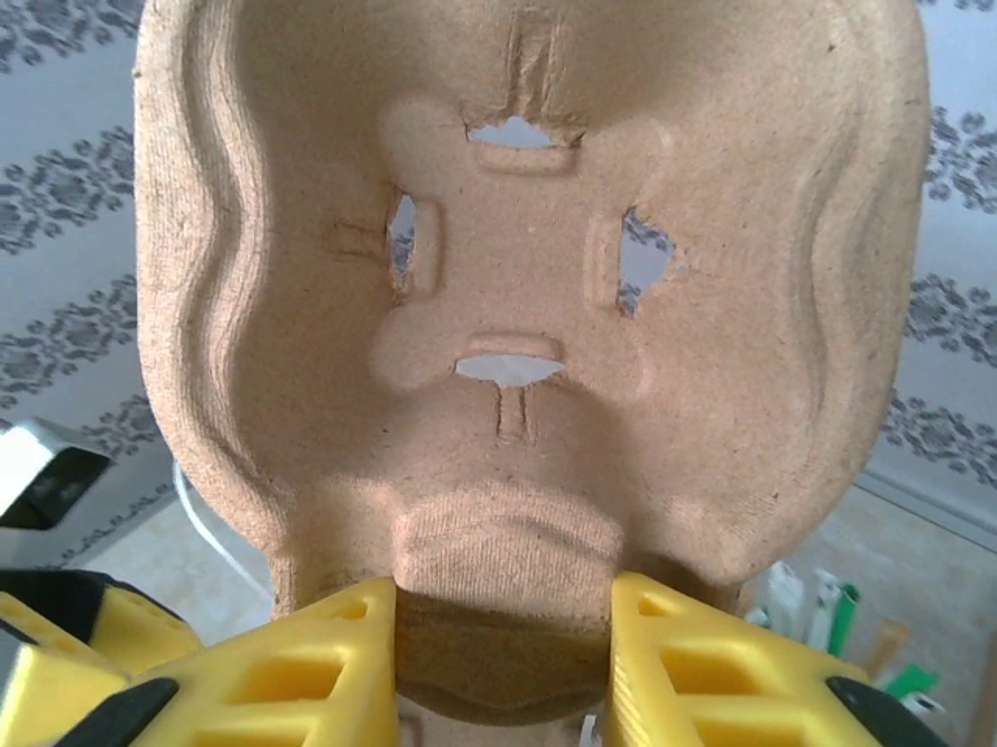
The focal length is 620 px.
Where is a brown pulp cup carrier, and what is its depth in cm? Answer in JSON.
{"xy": [530, 234], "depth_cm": 11.6}
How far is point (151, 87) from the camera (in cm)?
7.7
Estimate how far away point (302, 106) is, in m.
0.090
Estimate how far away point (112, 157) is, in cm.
57.5
